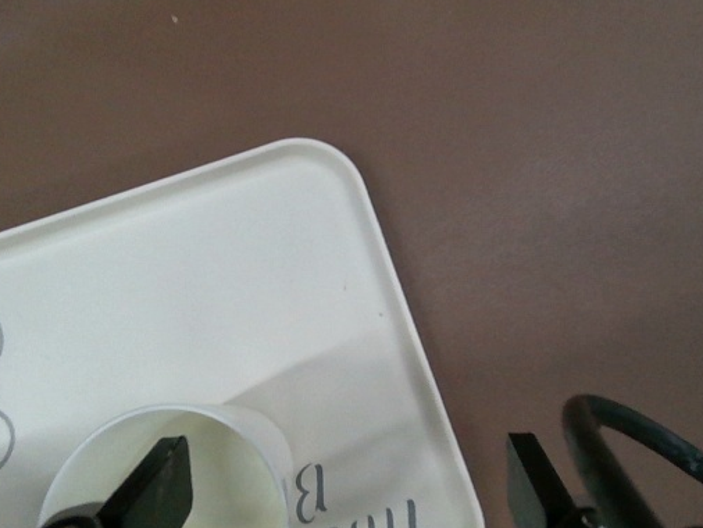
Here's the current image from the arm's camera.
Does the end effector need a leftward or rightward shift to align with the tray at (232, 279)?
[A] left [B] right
A

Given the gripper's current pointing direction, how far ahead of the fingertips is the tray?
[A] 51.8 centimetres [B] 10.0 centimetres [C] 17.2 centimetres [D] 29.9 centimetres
B

